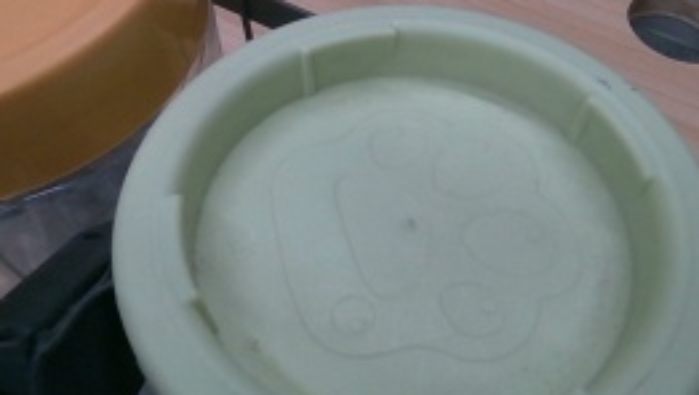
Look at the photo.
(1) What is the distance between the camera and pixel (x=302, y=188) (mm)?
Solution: 80 mm
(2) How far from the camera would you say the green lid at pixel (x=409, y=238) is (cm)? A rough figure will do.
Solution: 8 cm
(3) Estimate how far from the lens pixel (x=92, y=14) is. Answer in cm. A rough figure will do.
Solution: 8 cm
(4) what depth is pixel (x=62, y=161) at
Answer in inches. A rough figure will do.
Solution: 3 in
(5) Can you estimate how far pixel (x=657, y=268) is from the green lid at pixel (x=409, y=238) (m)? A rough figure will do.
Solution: 0.03 m
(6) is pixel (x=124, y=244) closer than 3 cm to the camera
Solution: no
